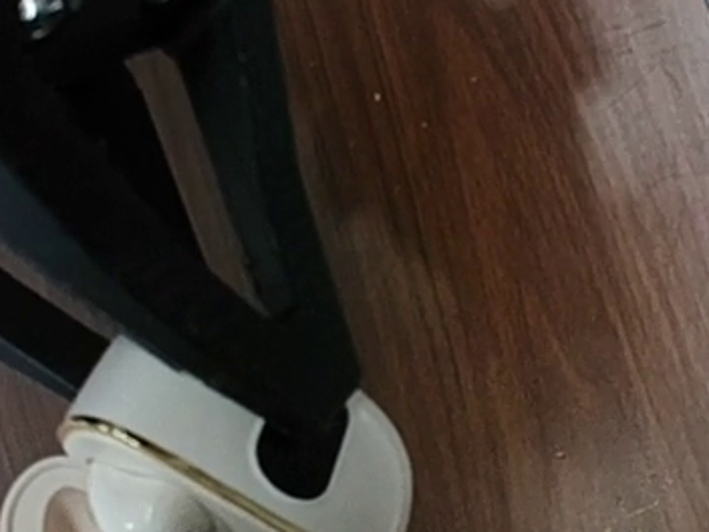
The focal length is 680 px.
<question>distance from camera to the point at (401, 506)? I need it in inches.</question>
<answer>3.8in</answer>
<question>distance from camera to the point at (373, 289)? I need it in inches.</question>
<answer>9.7in</answer>
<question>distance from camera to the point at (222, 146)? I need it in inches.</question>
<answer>3.7in</answer>
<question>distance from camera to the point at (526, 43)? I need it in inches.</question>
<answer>8.3in</answer>
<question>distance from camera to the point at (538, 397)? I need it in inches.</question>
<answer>8.9in</answer>
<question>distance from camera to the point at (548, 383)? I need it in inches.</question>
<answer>8.8in</answer>
